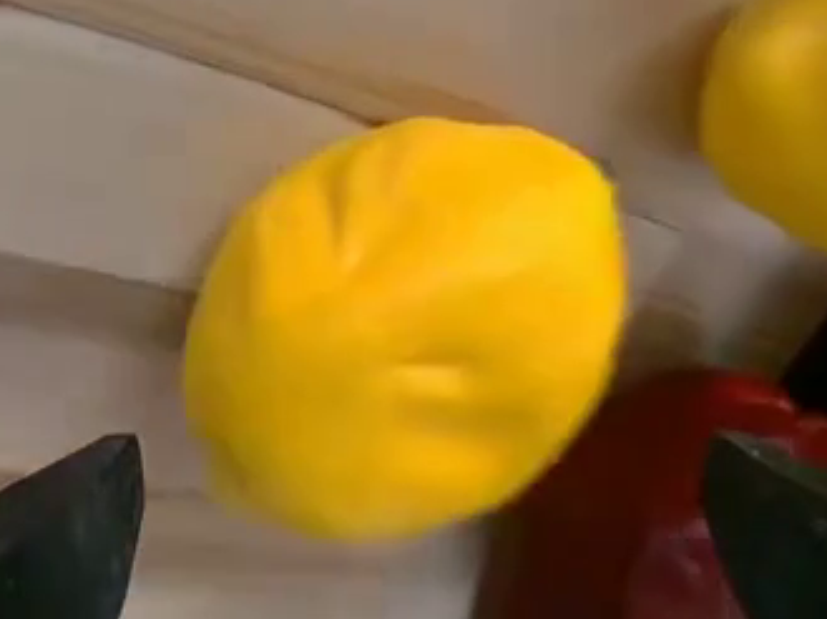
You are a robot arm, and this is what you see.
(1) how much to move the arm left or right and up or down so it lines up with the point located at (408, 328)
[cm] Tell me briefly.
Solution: Just 0.5 cm to the left and 2.2 cm up.
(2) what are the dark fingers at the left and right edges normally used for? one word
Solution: gripping
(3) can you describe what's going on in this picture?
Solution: a rounded yellow object with creases and dents sits in the middle, over a pale surface with seams or edges running across it. part of another smooth yellow object shows at the top right, and something shiny and red is at the bottom right. dark gripper fingers poke in from the lower left and right, and the picture is a bit blurry.
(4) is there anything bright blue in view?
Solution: no, nothing bright blue
